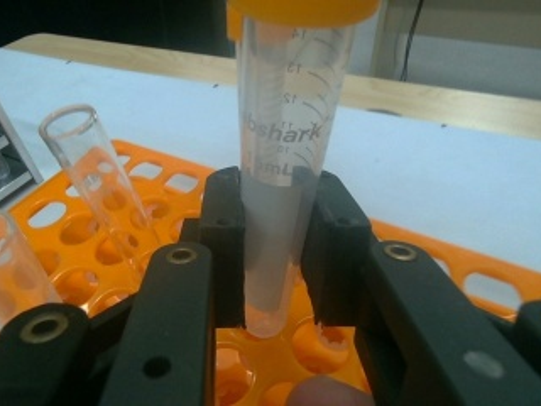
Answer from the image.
The z-distance from the camera to pixel [435, 97] is 36.2 centimeters.
Pixel [87, 151] has a depth from the camera of 9.4 centimeters.
Between pixel [340, 307] and pixel [496, 347], the one closer to the camera is pixel [496, 347].
From the lens, pixel [535, 163] is about 25.4 centimeters away.
Pixel [440, 168] is at a depth of 25.4 centimeters.
Pixel [44, 43] sits 51.1 centimeters from the camera.
